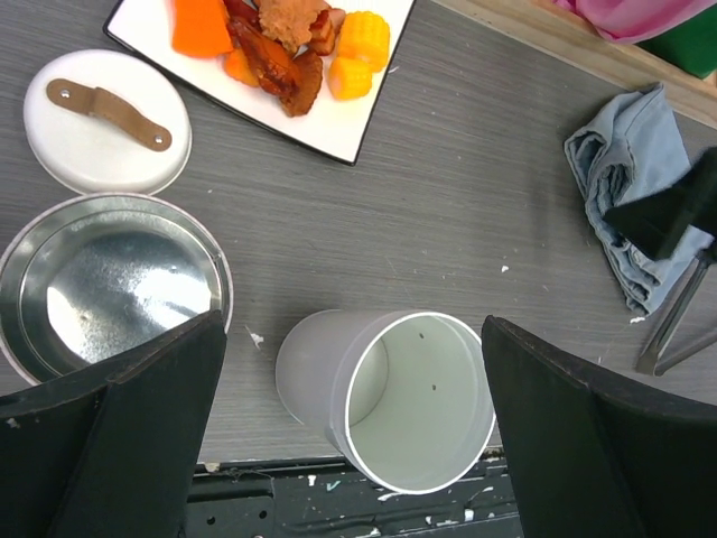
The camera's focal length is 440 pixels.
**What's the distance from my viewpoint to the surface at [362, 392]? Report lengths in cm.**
Its depth is about 40.3cm.

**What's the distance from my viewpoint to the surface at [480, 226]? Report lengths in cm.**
Its depth is about 47.5cm.

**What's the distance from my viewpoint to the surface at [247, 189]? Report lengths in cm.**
Its depth is about 37.2cm.

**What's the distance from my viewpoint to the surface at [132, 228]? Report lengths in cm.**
Its depth is about 31.3cm.

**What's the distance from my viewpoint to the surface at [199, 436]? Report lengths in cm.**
Its depth is about 12.6cm.

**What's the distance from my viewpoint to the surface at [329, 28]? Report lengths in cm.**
Its depth is about 37.5cm.

